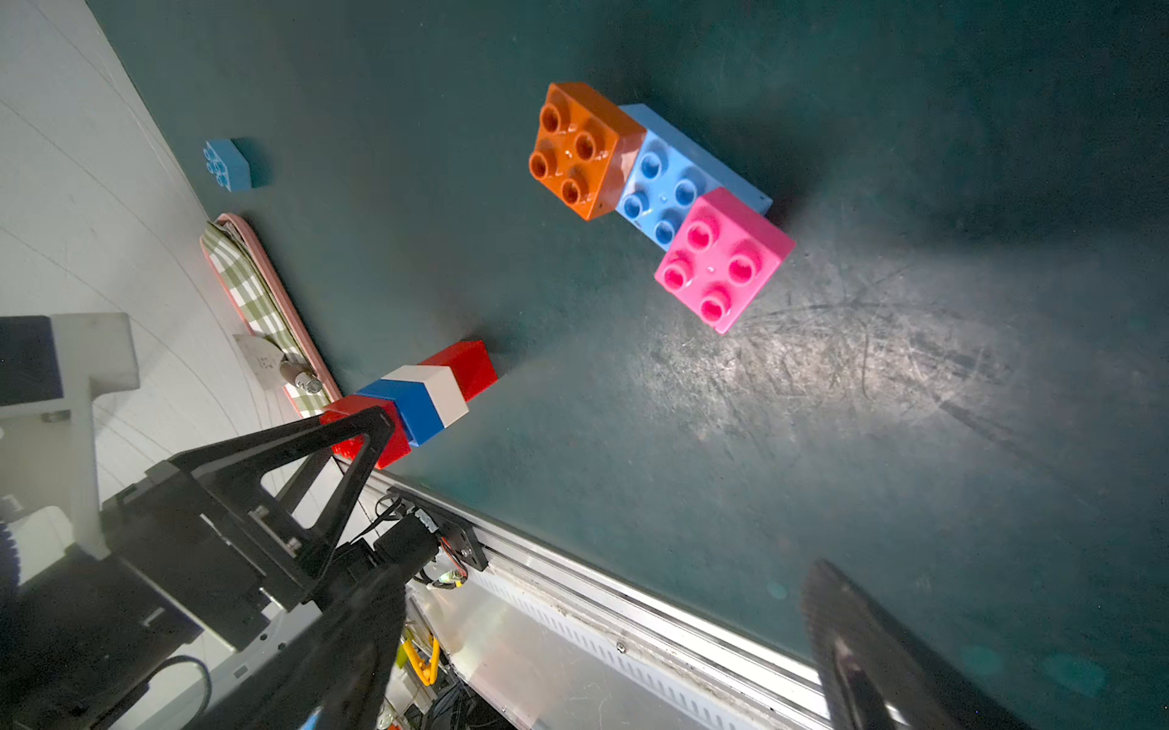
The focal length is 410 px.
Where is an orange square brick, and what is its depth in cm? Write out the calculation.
Pixel: (590, 138)
Edges: (537, 132), (631, 169)
Span in the image = sqrt((631 - 537)^2 + (169 - 132)^2) = 101 px
Actual span: about 3.7 cm
Depth = focal length * actual span / span in the image = 410 * 3.7 / 101 = 15.0 cm
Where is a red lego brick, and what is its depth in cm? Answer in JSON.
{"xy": [469, 361], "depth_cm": 28.8}
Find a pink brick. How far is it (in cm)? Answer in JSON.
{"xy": [728, 249], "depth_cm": 13.0}
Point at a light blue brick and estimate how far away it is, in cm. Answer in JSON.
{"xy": [229, 168], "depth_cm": 40.6}
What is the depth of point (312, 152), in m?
0.34
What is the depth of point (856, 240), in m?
0.14
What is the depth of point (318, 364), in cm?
52.8
